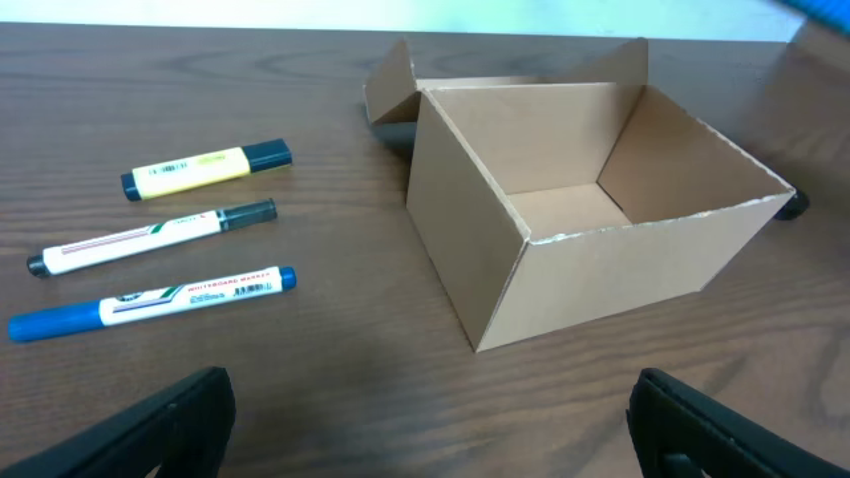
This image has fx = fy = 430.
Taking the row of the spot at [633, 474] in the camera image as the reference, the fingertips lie above it.
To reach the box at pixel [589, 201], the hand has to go right.
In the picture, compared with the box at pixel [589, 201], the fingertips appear lower.
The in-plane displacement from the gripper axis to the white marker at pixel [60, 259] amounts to 0.211 m left and 0.046 m down.
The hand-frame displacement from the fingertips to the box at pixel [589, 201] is 0.142 m right, 0.065 m down and 0.287 m forward.
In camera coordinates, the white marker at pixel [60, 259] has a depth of 0.245 m.
